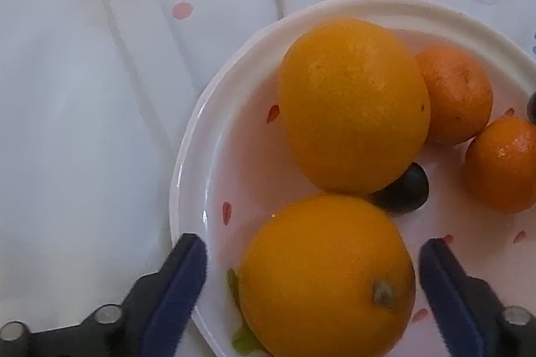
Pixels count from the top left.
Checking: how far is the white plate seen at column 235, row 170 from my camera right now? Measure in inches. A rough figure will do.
6 in
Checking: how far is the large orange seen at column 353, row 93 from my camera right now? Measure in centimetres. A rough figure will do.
11 cm
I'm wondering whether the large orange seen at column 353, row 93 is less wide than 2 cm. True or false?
False
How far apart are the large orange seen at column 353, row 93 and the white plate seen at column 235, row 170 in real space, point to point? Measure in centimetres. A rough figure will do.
6 cm
